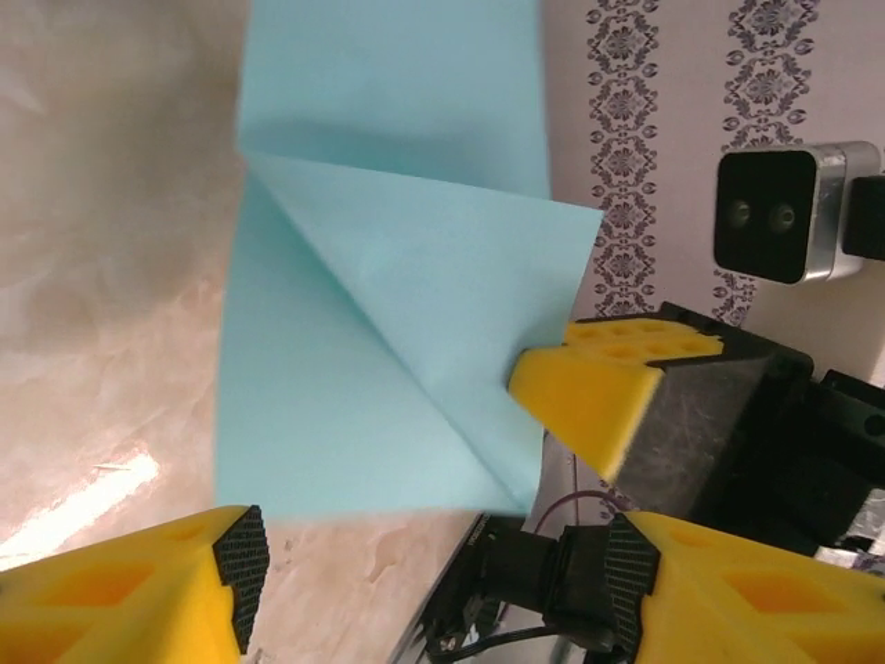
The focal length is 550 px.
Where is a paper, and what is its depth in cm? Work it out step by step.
Pixel: (407, 256)
Edge pixels: (235, 245), (581, 273)
Size in pixels = sqrt((581 - 235)^2 + (273 - 245)^2) = 347 px
Actual size ≈ 9.6 cm
Distance from the camera = focal length * actual size / size in pixels = 550 * 9.6 / 347 = 15.2 cm
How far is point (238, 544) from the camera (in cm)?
8.4
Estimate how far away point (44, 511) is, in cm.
17.5
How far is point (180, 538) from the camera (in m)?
0.078
